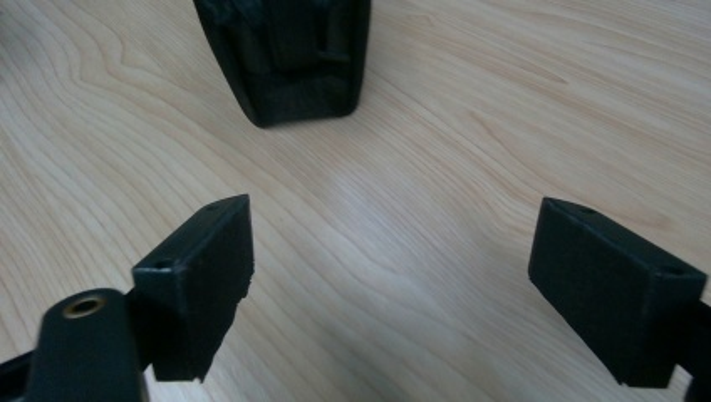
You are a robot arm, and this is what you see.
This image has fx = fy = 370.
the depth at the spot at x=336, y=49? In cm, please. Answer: 16.1 centimetres
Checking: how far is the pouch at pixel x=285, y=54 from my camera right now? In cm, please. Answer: 15.6 centimetres
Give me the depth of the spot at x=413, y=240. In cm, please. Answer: 15.0 centimetres
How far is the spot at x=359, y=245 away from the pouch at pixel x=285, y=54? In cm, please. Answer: 8.7 centimetres
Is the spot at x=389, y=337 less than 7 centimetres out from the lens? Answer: no
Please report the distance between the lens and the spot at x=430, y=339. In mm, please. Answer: 128 millimetres
